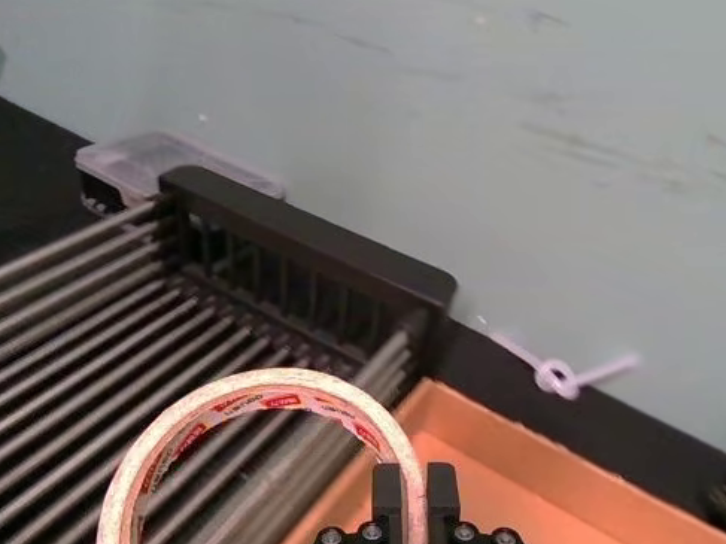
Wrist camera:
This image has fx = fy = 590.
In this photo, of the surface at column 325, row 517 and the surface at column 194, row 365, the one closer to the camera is the surface at column 325, row 517.
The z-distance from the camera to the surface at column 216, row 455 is 315 mm.
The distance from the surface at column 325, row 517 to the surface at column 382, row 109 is 267 mm.
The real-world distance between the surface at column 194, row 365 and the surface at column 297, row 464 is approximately 147 mm.
